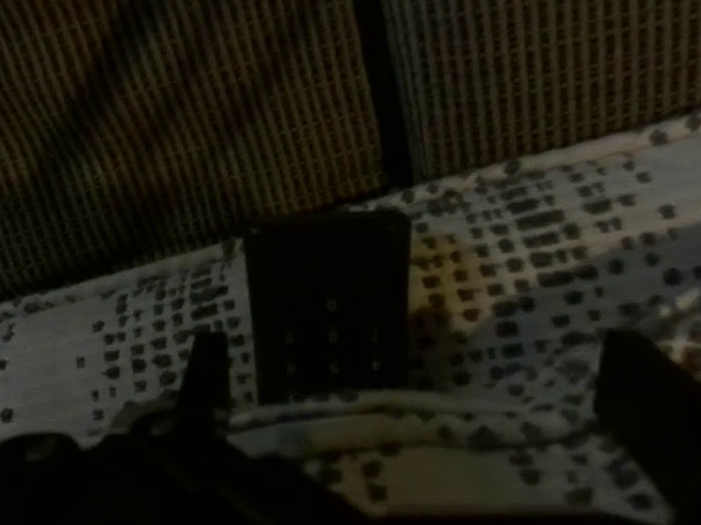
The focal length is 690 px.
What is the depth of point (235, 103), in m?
0.269
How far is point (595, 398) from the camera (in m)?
0.164
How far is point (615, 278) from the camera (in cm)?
20.5
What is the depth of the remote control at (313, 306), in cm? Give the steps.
Real span ≈ 4.7 cm
Opposite edges: (250, 312), (408, 298)
Apparent span = √((408 - 250)² + (312 - 298)²) = 159 px
Depth = focal length × real span / apparent span = 690 × 4.7 / 159 = 20.4 cm
